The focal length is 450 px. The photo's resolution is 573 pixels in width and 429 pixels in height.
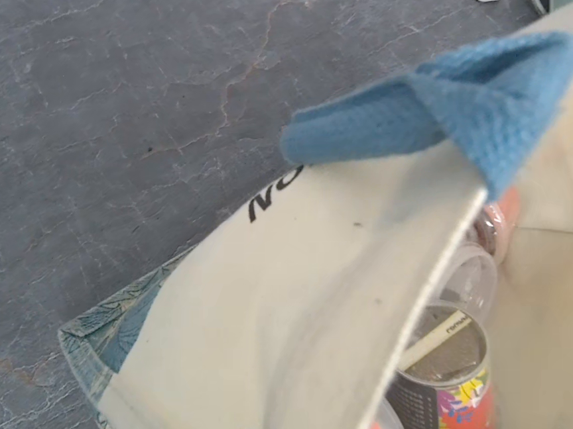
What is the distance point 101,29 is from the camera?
0.38 m

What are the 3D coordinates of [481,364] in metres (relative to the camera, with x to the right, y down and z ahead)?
(0.105, 0.076, 0.250)

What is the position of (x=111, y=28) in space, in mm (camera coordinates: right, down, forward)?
(-156, -155, 382)

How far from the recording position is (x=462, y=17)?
49.3 cm

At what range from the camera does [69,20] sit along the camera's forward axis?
37.5 cm

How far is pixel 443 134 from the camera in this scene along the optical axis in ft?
0.25

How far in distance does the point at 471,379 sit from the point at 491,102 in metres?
0.21

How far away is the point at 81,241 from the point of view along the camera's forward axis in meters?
0.32

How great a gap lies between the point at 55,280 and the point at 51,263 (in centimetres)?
1.2

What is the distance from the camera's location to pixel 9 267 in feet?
0.98

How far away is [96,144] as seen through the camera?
34.3 cm

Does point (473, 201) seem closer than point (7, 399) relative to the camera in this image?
Yes

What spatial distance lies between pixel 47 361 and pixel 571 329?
0.33 metres

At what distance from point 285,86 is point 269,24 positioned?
67 mm

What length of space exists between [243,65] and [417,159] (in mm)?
350

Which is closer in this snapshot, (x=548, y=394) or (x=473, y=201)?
(x=473, y=201)

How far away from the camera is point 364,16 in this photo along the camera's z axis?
46.0cm

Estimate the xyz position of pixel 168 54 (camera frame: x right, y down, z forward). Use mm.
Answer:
(-106, -133, 387)

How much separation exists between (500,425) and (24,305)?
0.30 meters

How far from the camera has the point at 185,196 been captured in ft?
1.14
